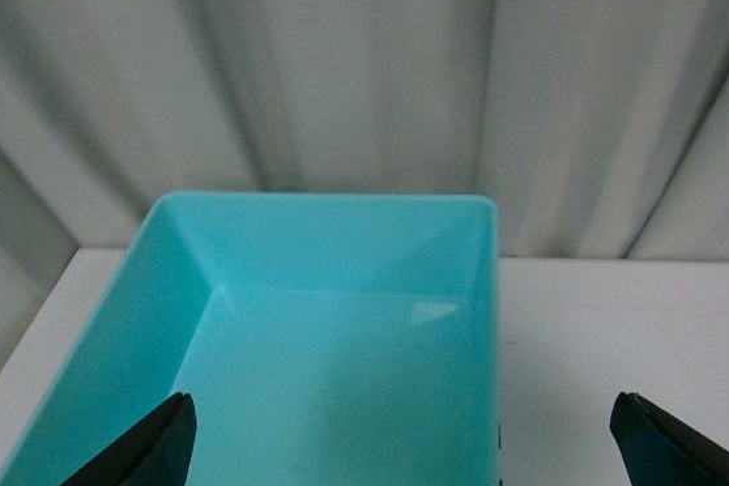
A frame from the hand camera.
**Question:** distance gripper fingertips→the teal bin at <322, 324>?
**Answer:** 12.6 in in a straight line.

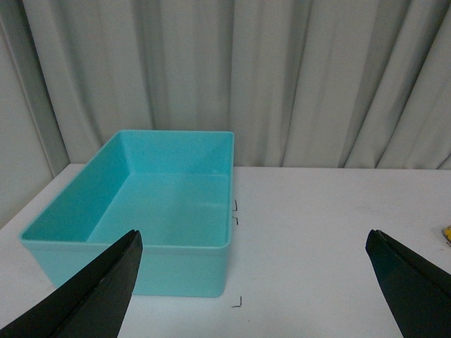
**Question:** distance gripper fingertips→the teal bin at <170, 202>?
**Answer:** 17.5 in in a straight line.

